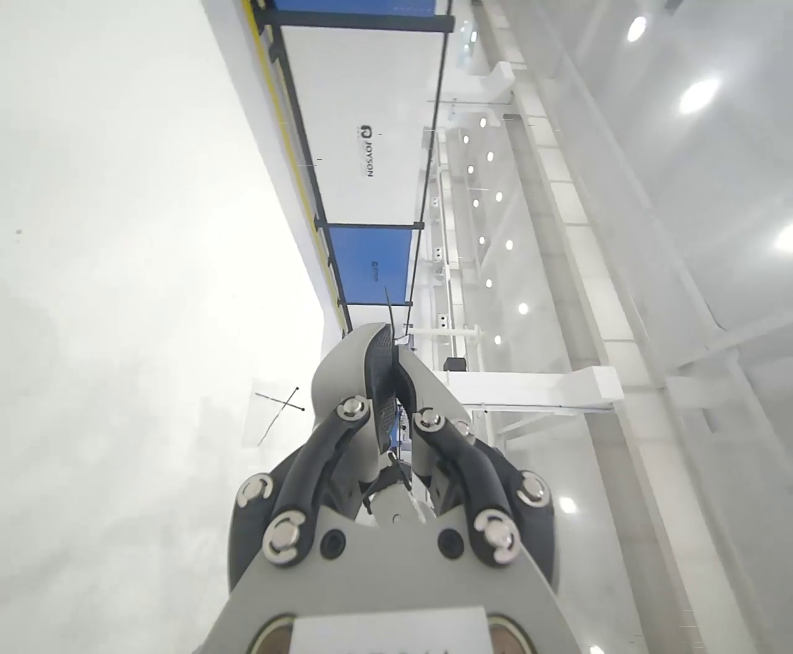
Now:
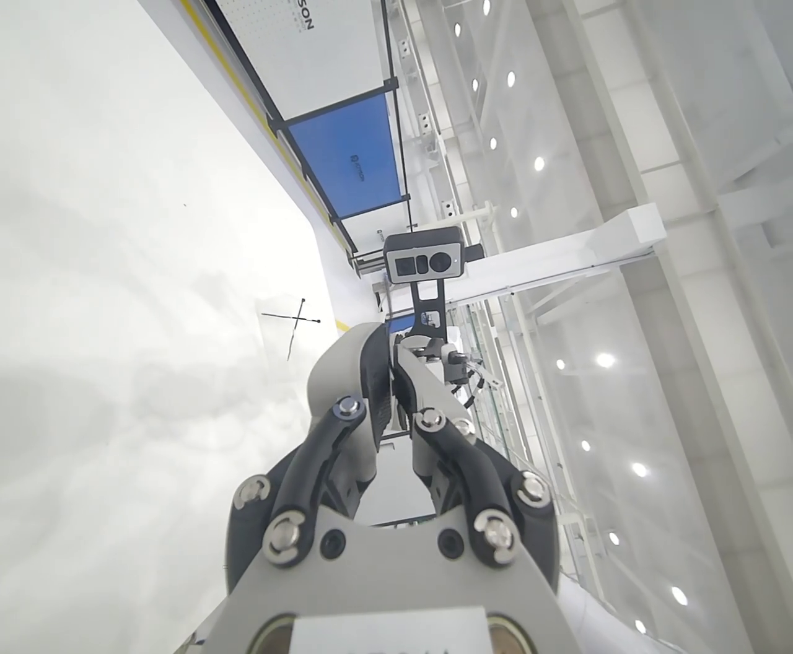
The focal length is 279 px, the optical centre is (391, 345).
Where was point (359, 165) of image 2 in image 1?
[375, 269]
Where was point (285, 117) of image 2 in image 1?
[329, 221]
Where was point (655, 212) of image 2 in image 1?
[615, 375]
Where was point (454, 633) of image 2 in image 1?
on the gripper
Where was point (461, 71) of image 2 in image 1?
[473, 228]
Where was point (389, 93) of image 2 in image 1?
[415, 230]
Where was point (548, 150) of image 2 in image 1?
[531, 301]
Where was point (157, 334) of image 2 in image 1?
[168, 405]
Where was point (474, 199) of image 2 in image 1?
[466, 319]
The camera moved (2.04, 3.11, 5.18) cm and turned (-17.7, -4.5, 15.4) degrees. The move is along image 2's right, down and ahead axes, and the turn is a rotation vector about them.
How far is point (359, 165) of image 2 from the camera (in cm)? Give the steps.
Match in image 1: (375, 269)
Lens distortion: small
Without the rotation = (375, 269) rotated by (17.7, 4.5, -15.4) degrees = (361, 171)
Disparity in y = 171 - 165 = 6 px, too small to triangulate
Depth ≈ 258.0 cm
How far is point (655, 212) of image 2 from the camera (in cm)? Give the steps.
Match in image 1: (615, 375)
Lens distortion: small
Without the rotation = (615, 375) rotated by (17.7, 4.5, -15.4) degrees = (654, 215)
Disparity in y = 215 - 212 = 3 px, too small to triangulate
Depth ≈ 239.7 cm
